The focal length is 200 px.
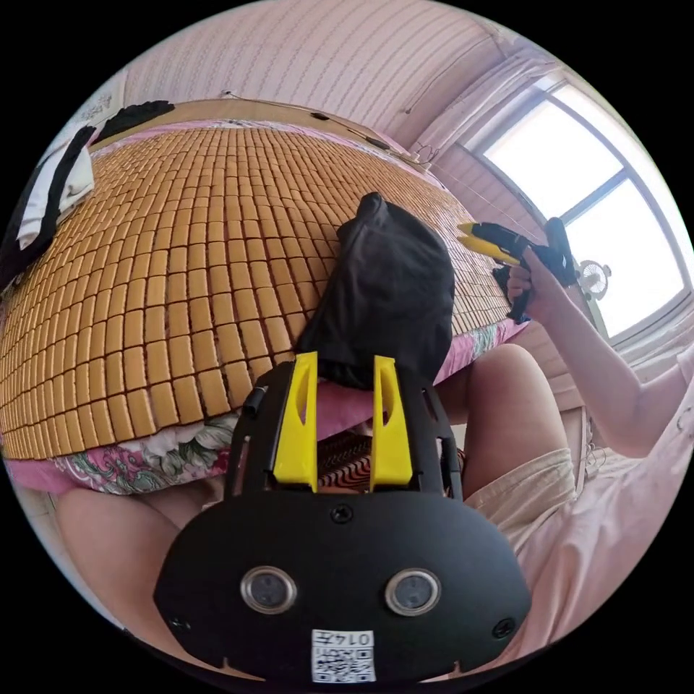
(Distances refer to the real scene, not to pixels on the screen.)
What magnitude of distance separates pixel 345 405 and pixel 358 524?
223mm

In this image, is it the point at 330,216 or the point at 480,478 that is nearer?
the point at 480,478

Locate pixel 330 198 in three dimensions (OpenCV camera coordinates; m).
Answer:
(-0.048, -0.369, 0.400)

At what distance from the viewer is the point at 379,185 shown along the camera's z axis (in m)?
0.573

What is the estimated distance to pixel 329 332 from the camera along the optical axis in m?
0.251

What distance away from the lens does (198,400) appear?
16.7 cm

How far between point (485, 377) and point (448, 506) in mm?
460

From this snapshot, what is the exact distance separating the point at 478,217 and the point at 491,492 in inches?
90.87

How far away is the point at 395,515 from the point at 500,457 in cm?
36.6

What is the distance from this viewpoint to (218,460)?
177mm

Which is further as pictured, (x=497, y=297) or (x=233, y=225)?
(x=497, y=297)

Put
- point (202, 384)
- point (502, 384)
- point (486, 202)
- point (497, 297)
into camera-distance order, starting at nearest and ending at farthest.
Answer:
point (202, 384)
point (502, 384)
point (497, 297)
point (486, 202)

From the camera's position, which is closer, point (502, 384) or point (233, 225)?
point (233, 225)

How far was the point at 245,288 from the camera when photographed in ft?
0.768

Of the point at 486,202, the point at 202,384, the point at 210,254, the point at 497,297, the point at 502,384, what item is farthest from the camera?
the point at 486,202

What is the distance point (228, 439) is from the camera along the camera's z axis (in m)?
0.180

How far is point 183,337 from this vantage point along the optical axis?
179 mm

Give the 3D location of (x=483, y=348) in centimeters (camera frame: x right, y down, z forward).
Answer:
(38.3, -1.3, 51.1)

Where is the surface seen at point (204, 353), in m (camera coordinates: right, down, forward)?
(-0.158, 0.001, 0.187)

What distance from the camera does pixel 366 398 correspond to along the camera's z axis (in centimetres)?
28.0

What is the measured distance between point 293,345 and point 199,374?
0.371 feet

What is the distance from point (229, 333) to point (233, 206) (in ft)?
0.837

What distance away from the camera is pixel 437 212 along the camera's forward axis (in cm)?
72.9
